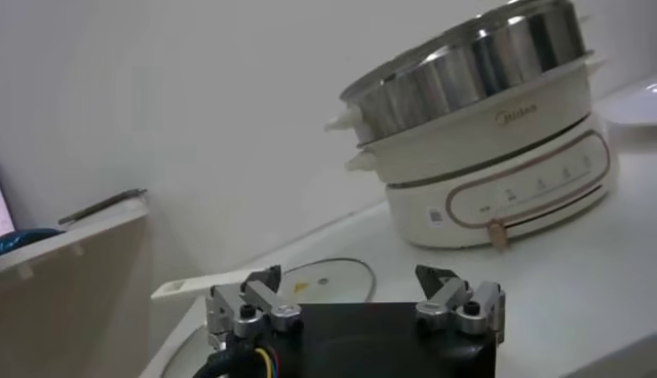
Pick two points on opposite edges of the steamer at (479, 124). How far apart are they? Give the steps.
Real size ≈ 20.8 cm
Edges: (434, 37), (534, 230)
Apparent size = √((534 - 434)² + (230 - 37)²) = 217 px
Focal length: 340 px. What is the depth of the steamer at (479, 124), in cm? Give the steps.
Depth = focal length × real size / apparent size = 340 × 20.8 / 217 = 32.6 cm
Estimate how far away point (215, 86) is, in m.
0.714
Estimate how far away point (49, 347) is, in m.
0.780
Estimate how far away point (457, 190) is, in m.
0.343
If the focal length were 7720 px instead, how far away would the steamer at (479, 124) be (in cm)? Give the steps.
Depth = focal length × real size / apparent size = 7720 × 20.8 / 217 = 740.0 cm
